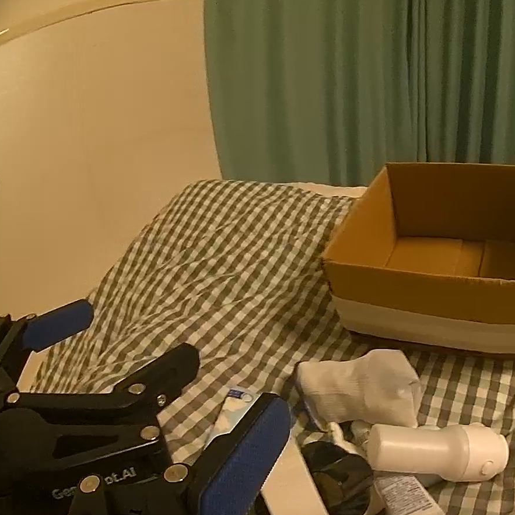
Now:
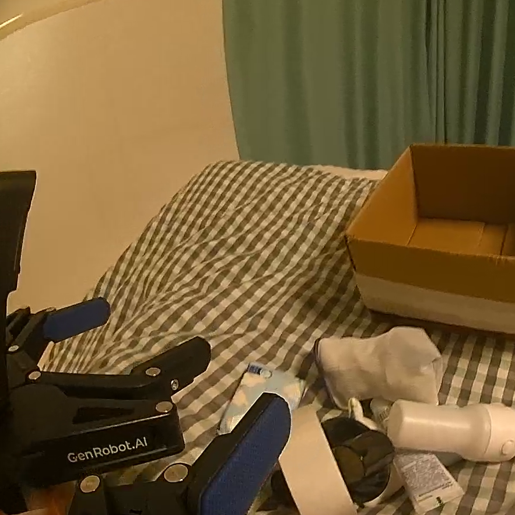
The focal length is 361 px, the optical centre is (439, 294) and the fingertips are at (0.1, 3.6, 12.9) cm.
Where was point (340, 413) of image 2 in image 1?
[321, 436]
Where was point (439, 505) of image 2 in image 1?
out of view
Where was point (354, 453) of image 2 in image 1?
[333, 479]
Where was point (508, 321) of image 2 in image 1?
[487, 340]
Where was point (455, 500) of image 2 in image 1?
out of view
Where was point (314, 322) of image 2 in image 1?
[294, 344]
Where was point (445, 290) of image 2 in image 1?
[422, 312]
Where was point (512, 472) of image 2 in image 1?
[493, 492]
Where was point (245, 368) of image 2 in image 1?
[227, 392]
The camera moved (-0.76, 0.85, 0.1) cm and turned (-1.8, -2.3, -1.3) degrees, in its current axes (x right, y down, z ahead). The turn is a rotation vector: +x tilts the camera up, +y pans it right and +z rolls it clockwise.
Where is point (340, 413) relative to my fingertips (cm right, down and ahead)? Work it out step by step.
Match in image 1: (321, 436)
Lens distortion: too large to triangulate
Depth ≈ 28.2 cm
Right of the camera ≈ -8.3 cm
Down from the camera ≈ 9.9 cm
From the fingertips = (right, down, depth) − fingertips = (-8.3, 9.9, 28.2) − (0.1, 3.6, 12.9) = (-8.4, 6.3, 15.3) cm
Is that point where the fingertips would close? no
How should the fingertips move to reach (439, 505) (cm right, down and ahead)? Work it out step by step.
Match in image 1: out of view, so can't triangulate
Depth ≈ 19.6 cm
Right of the camera ≈ 0.0 cm
Down from the camera ≈ 13.1 cm
From the fingertips = (right, down, depth) − fingertips = (0.0, 13.1, 19.6) − (0.1, 3.6, 12.9) = (-0.1, 9.5, 6.7) cm
Is that point where the fingertips would close? no
